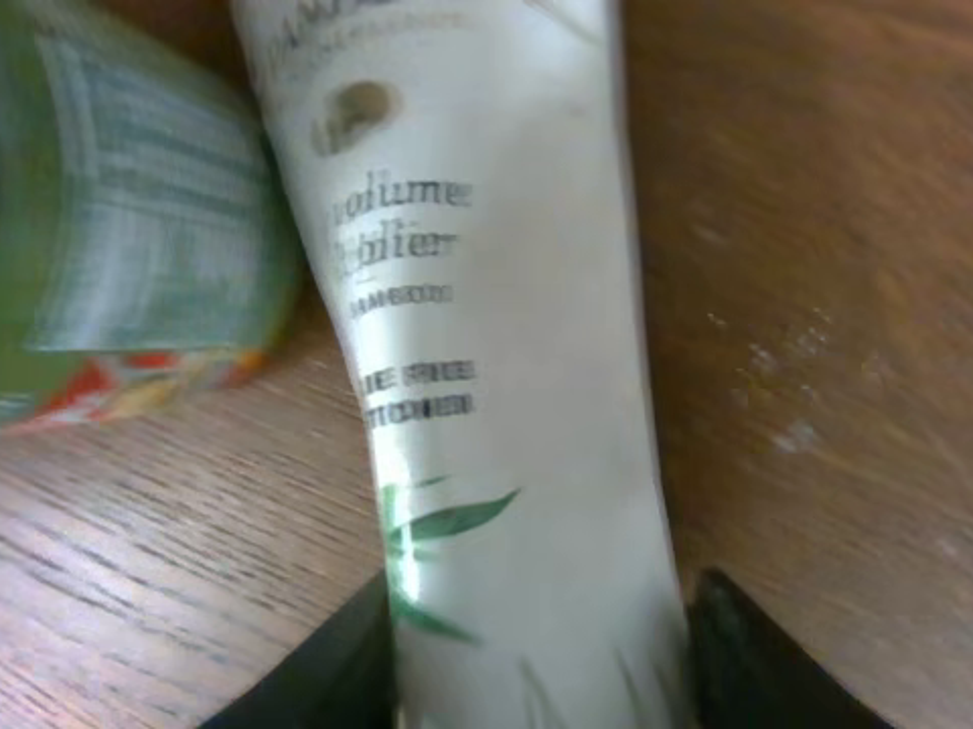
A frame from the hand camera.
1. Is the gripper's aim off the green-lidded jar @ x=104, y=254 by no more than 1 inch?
no
